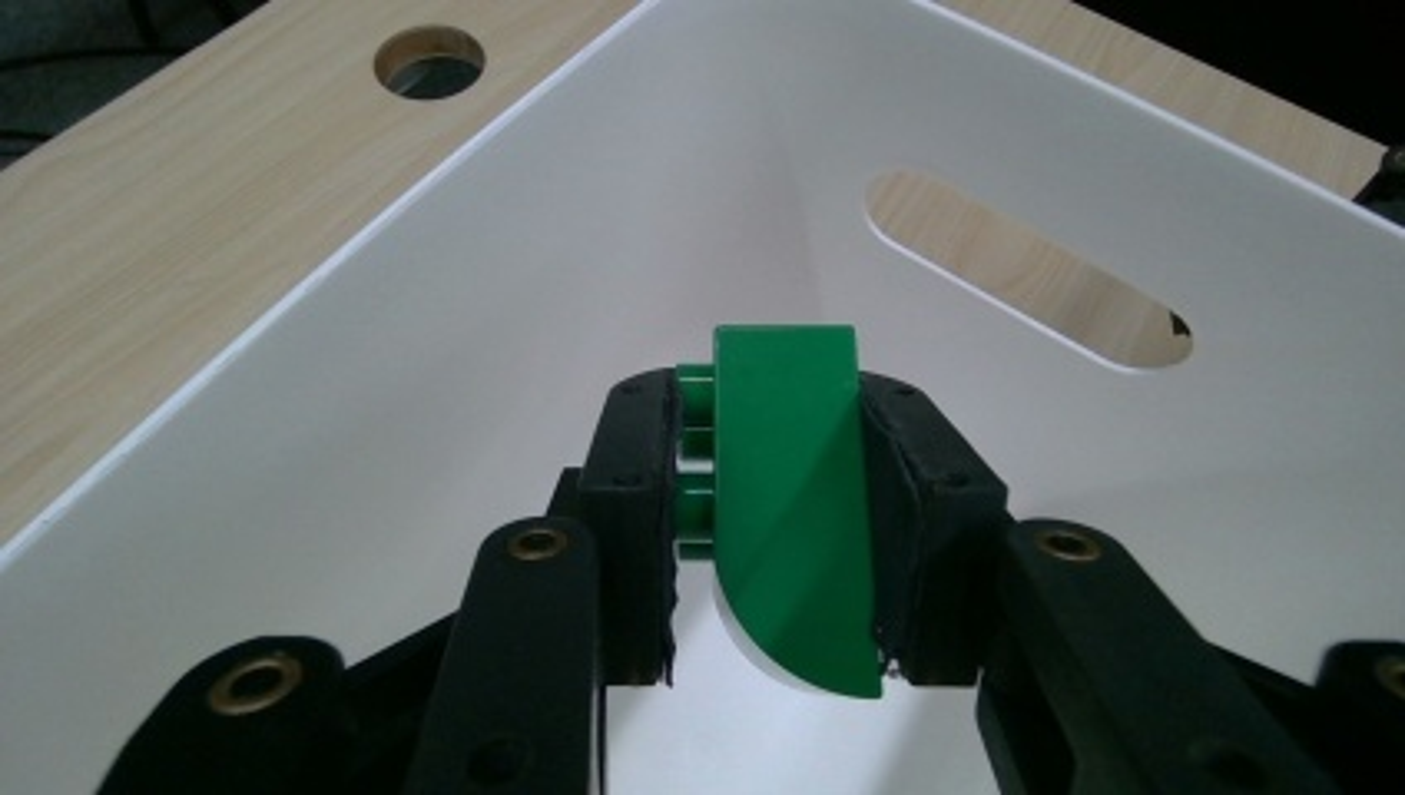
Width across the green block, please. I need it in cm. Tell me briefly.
Around 2.0 cm across.
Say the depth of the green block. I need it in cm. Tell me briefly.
It's about 9.5 cm away.
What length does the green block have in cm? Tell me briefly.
That's around 4.9 cm.
